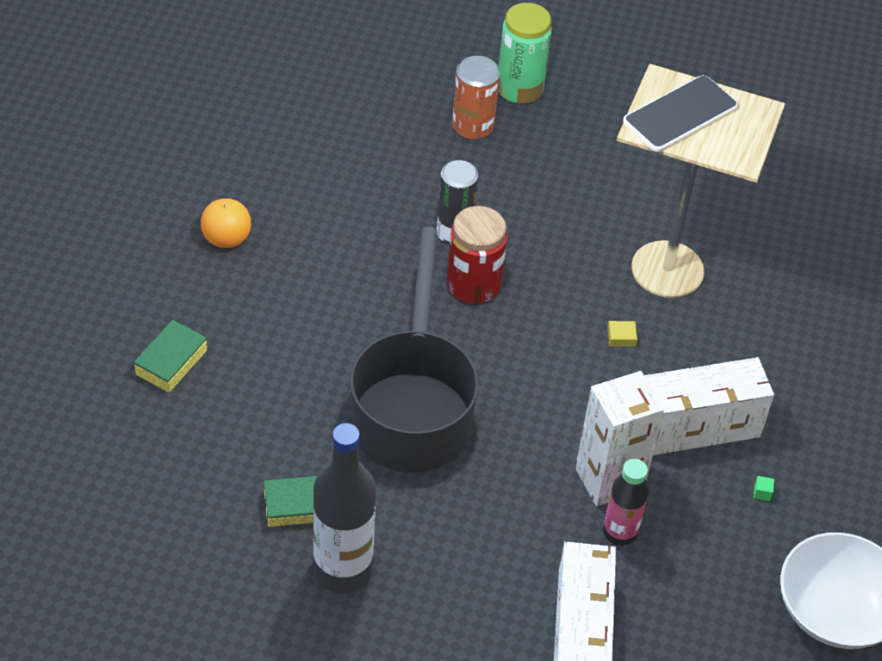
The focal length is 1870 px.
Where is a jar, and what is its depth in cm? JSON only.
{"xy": [524, 52], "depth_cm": 286.4}
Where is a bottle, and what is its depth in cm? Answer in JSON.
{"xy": [344, 516], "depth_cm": 225.1}
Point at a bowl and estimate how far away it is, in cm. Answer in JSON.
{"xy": [835, 589], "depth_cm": 243.1}
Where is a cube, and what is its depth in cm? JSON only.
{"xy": [763, 488], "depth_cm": 250.2}
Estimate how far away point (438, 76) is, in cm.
298.6
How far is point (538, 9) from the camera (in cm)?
286.8
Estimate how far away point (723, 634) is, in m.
2.385
